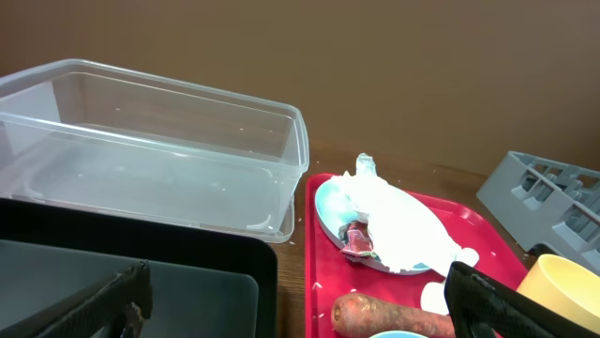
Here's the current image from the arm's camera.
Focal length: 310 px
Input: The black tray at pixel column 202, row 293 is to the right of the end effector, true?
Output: no
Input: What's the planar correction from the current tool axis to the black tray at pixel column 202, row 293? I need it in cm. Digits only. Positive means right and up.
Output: (-8.7, -14.5)
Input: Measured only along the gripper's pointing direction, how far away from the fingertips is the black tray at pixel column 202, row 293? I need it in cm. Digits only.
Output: 12.3
